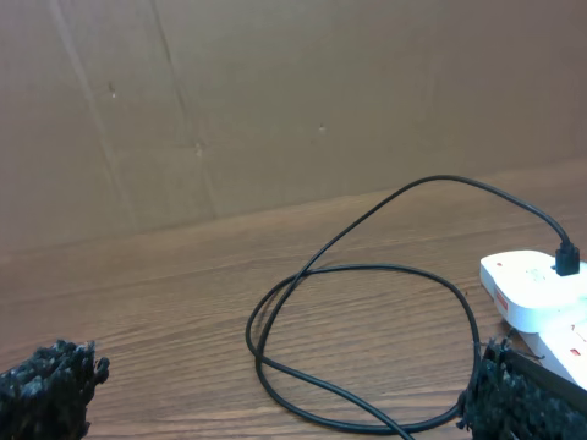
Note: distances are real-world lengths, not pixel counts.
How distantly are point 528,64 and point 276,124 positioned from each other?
0.356 meters

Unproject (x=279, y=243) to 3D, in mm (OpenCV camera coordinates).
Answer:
(-19, 32, 539)

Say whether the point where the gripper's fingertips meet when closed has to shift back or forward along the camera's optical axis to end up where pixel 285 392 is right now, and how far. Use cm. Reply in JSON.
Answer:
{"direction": "forward", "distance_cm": 22.2}

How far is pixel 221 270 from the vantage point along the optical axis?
1.662 ft

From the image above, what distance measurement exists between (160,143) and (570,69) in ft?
1.946

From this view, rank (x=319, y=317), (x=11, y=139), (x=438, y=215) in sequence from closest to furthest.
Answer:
(x=319, y=317) → (x=438, y=215) → (x=11, y=139)

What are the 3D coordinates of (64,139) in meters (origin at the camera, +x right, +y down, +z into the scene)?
(-0.359, -0.125, 0.611)

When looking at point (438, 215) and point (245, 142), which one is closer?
point (438, 215)

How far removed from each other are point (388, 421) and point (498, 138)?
18.58 inches

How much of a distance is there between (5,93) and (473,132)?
0.700 meters

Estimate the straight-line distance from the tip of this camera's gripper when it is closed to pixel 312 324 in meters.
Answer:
0.296

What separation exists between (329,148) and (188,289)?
0.290m

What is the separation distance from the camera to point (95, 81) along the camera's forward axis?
57.0 centimetres

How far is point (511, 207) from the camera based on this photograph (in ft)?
1.634

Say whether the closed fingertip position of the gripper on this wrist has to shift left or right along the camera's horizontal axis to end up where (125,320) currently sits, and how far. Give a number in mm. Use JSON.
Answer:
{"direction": "left", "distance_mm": 191}

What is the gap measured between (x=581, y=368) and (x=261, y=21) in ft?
1.668

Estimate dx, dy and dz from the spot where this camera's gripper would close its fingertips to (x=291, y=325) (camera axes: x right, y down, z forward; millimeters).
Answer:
(0, 68, 292)

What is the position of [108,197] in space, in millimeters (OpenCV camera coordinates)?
(-307, -38, 651)

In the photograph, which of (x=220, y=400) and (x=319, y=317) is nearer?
(x=220, y=400)

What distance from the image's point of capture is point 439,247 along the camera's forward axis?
0.454 m

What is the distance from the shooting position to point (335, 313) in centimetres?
38.9

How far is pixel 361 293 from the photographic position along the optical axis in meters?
0.408

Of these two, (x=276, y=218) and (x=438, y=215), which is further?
(x=276, y=218)

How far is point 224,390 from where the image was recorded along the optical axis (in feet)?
1.089

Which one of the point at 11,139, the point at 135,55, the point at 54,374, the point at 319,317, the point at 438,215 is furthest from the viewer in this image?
the point at 11,139

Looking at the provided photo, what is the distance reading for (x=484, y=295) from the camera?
1.214ft

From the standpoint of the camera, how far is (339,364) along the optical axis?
0.332 meters
